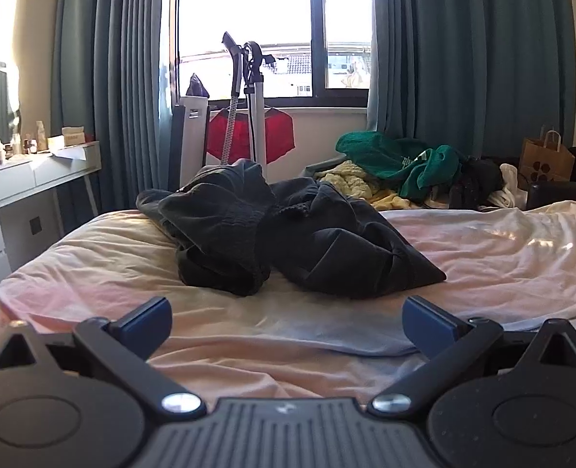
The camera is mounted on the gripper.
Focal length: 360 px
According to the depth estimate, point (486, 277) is 1.7 feet from the camera.
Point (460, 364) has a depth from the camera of 0.2 feet.
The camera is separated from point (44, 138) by 5.0 feet.
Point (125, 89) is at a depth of 5.6 feet.
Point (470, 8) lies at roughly 4.7 feet from the camera.
